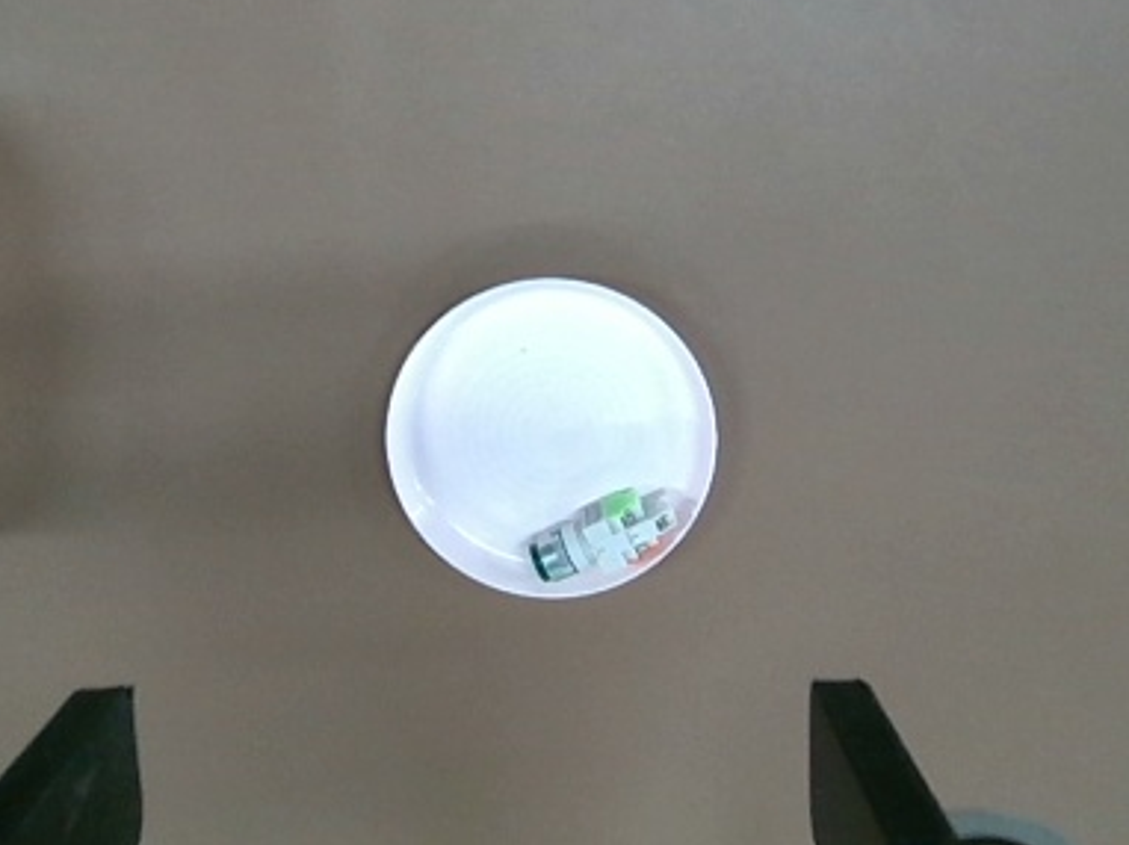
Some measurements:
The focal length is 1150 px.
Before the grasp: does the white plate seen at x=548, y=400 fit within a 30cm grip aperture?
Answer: yes
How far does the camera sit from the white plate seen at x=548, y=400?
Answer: 25.6in
